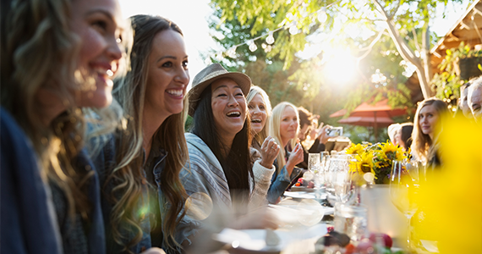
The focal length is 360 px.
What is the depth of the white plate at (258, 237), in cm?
112.8
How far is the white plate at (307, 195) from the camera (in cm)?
268.4
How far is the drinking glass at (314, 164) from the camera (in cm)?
361.9
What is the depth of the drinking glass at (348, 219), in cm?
127.6
